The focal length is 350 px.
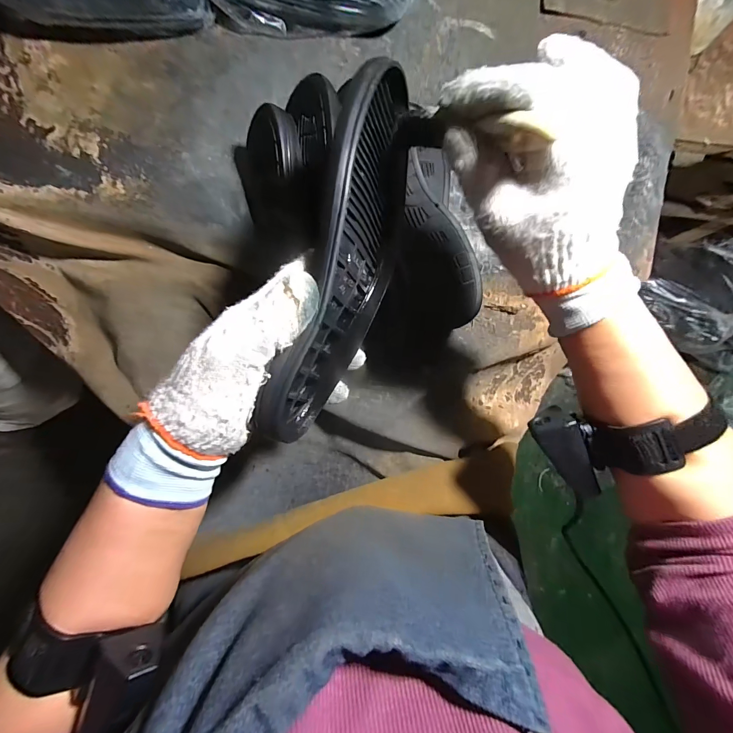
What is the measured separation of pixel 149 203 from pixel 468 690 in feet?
1.682

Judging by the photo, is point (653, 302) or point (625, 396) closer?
point (625, 396)

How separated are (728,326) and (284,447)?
0.955m

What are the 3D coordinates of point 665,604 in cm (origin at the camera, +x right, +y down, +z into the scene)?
(19.0, 15.2, 22.5)

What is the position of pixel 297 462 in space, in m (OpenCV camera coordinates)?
(-0.085, 0.118, 0.435)

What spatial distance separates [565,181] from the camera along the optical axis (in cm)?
19.0

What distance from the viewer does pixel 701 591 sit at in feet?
0.701

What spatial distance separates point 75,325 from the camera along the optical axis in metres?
0.457

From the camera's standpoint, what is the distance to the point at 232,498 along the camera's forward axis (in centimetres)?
40.1

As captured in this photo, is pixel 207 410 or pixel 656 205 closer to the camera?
pixel 207 410

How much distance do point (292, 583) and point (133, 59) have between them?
0.592 m

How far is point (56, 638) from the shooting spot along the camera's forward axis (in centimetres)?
20.3

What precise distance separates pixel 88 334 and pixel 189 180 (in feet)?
0.759

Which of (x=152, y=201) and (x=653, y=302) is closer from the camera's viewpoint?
(x=152, y=201)

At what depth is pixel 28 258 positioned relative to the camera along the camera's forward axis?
445mm

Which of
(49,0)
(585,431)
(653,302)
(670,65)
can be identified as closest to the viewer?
(585,431)

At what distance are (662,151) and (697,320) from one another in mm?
510

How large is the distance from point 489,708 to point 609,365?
20.3cm

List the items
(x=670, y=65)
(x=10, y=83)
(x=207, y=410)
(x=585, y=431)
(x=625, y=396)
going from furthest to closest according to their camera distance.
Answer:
(x=670, y=65) → (x=10, y=83) → (x=585, y=431) → (x=625, y=396) → (x=207, y=410)

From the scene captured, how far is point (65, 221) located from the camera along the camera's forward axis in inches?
15.83

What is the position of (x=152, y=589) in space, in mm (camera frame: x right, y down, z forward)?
(-139, 145, 231)

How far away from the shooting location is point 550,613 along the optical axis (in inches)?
35.55

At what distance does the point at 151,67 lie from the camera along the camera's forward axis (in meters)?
0.428
